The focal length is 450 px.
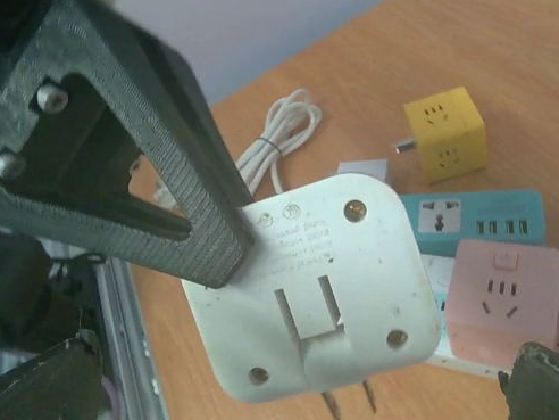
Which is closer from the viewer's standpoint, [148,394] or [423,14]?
[148,394]

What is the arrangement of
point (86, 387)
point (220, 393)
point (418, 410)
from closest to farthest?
point (86, 387) → point (418, 410) → point (220, 393)

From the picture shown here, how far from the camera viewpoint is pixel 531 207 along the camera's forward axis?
0.339 meters

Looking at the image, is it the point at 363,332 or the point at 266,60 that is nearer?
the point at 363,332

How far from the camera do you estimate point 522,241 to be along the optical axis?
32.8 cm

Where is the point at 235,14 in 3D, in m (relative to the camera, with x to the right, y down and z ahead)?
(-0.062, -0.280, 0.640)

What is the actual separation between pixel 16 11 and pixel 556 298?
0.269 meters

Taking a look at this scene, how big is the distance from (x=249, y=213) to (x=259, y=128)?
476 millimetres

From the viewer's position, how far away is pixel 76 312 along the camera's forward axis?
1.502 ft

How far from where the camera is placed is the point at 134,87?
10.9 cm

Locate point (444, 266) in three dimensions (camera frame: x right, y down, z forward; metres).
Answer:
(0.127, 0.044, 0.338)

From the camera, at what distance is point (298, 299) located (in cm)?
11.9

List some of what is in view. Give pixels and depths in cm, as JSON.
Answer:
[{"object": "adapter", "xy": [322, 285], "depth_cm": 11.8}, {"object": "teal strip", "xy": [475, 216], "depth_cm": 35.4}, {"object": "yellow cube", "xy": [443, 134], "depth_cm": 38.0}]

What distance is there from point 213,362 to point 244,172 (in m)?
0.370

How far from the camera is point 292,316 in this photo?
0.124 meters

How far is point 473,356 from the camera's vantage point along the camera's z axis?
0.282 m

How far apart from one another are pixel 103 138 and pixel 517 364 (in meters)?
0.129

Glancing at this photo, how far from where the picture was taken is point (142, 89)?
0.362ft
